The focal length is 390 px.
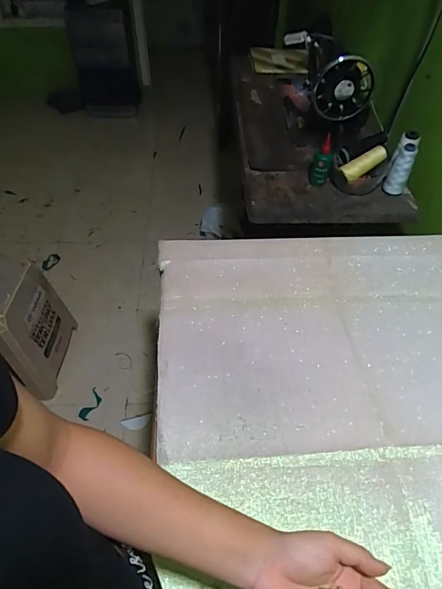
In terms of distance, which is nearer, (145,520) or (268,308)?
(145,520)

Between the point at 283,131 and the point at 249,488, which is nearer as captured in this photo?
the point at 249,488

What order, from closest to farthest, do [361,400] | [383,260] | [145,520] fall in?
[145,520], [361,400], [383,260]

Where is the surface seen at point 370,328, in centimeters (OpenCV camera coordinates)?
(25.9, 6.0, 68.6)

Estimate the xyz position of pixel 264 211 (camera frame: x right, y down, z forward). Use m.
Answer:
(0.095, -0.181, 0.868)

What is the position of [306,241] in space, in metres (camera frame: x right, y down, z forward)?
(0.173, -0.107, 0.803)

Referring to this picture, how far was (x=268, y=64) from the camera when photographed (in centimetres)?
136.7

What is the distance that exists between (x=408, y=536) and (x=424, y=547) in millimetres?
20

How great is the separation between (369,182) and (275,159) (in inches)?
10.36

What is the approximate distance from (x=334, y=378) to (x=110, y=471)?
39.3 centimetres

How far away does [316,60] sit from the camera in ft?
3.690

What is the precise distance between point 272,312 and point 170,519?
0.425 metres

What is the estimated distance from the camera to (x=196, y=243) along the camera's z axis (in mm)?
804

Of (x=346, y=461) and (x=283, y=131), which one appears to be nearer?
(x=346, y=461)

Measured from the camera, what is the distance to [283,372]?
62.8 cm

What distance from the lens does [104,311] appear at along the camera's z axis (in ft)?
5.443

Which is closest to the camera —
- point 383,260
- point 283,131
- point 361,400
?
point 361,400

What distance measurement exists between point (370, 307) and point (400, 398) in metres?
0.176

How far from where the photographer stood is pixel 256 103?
113.9 cm

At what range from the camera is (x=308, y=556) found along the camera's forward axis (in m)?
0.315

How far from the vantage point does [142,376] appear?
1.441 meters

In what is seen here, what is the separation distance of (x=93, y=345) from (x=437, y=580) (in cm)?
133.5

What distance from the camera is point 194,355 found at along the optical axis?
25.22 inches
